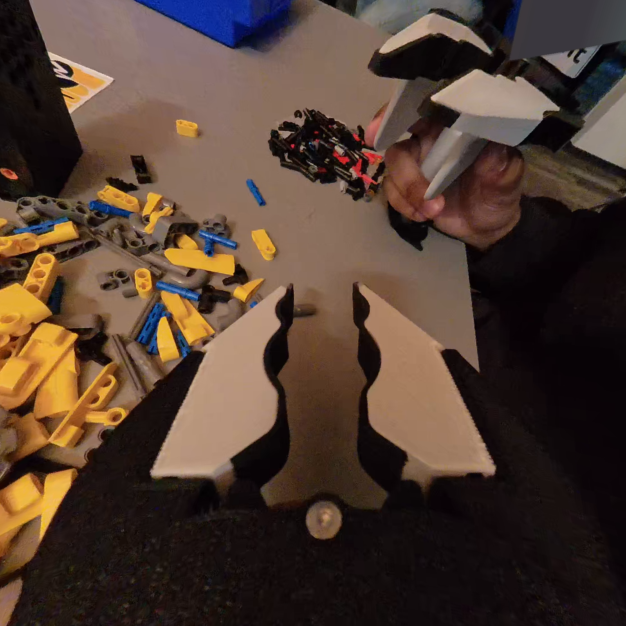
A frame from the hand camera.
**Question:** the camera and the grey table at [316, 227] less than 10 centimeters apart?
[A] No
[B] Yes
**Answer:** [A] No

**Question:** How much distance separates the camera from pixel [463, 151]?
[A] 4.5 centimeters
[B] 9.8 centimeters
[C] 6.6 centimeters
[D] 14.5 centimeters
**Answer:** [D] 14.5 centimeters

**Question:** Can you tell how far the small grey pin at [304, 311] is from the camera?
[A] 19.7 centimeters
[B] 141.7 centimeters
[C] 73.4 centimeters
[D] 38.0 centimeters
**Answer:** [A] 19.7 centimeters

**Question:** For this image, determine the depth of the tall black block at [3, 85].
[A] 6.9 centimeters
[B] 67.8 centimeters
[C] 31.7 centimeters
[D] 14.8 centimeters
**Answer:** [D] 14.8 centimeters

**Question:** From where the camera is, is pixel [11, 46] the more distant one compared to pixel [603, 571]?
[A] Yes
[B] No
**Answer:** [A] Yes

**Question:** The grey table at [316, 227] from the small grey pin at [304, 311], distance?
[A] 35.2 centimeters
[B] 73.7 centimeters
[C] 16.8 centimeters
[D] 8.0 centimeters
**Answer:** [D] 8.0 centimeters

